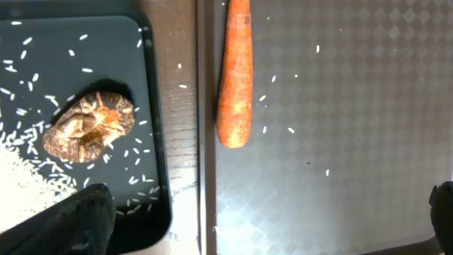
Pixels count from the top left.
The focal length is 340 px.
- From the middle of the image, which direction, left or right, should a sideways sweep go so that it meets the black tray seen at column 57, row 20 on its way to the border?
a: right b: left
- b
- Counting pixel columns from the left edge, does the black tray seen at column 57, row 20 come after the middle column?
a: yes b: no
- b
